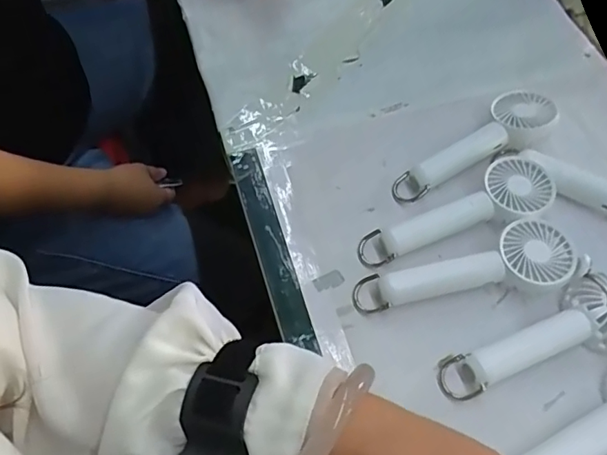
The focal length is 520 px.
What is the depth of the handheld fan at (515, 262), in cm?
39.6
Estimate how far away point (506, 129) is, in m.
0.44
